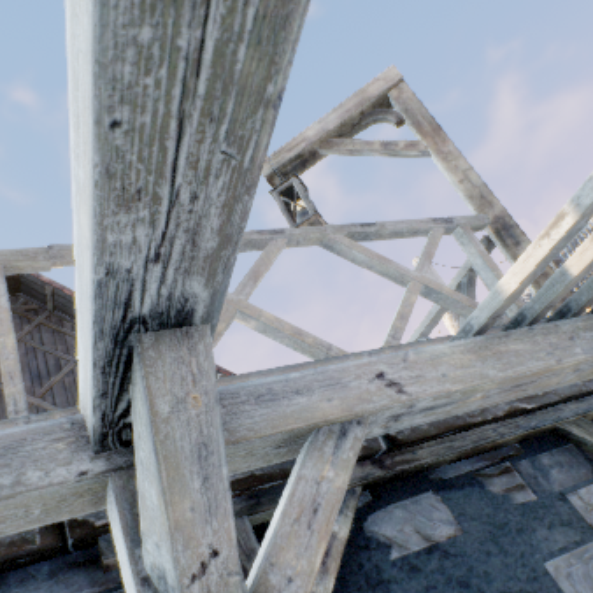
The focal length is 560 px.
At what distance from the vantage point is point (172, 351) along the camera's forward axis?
3.77 feet

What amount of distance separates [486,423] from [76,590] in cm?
212

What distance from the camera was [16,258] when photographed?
9.09 feet

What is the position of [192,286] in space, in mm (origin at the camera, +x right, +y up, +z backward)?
(-200, 14, -1068)

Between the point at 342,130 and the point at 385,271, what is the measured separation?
2.24 meters

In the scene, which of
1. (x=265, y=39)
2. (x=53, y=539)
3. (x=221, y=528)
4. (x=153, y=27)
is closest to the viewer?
(x=153, y=27)

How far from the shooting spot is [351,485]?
2.51 meters

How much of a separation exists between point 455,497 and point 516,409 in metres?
0.62

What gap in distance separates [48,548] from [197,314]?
1.40 metres

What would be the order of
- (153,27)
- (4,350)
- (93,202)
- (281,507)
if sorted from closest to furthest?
(153,27), (93,202), (281,507), (4,350)

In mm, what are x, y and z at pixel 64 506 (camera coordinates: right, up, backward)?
(-640, -579, -1476)

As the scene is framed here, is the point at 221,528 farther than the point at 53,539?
No

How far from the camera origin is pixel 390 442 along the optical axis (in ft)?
8.60

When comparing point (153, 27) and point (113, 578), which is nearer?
point (153, 27)

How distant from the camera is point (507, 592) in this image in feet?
7.79

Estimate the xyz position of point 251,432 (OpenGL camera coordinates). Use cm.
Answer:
(-14, -41, -163)

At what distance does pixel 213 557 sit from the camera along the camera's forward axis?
123 cm

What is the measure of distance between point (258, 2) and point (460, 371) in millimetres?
1602

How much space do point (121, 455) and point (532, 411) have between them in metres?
2.44

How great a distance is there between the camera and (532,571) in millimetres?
2483

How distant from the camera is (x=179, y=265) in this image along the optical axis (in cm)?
101

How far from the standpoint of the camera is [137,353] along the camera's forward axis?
1123 millimetres

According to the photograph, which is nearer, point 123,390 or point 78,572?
point 123,390
